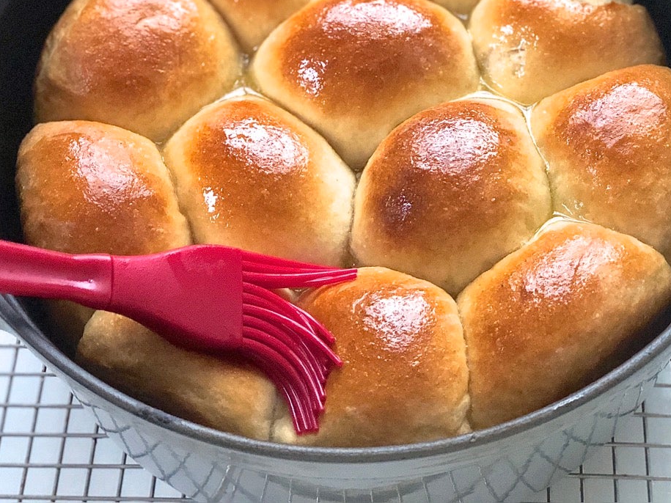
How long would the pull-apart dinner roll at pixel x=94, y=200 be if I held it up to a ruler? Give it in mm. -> 71 mm.
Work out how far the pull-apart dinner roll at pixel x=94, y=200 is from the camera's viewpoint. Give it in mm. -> 414 mm.
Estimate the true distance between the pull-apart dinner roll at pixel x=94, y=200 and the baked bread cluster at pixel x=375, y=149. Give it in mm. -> 92 mm.
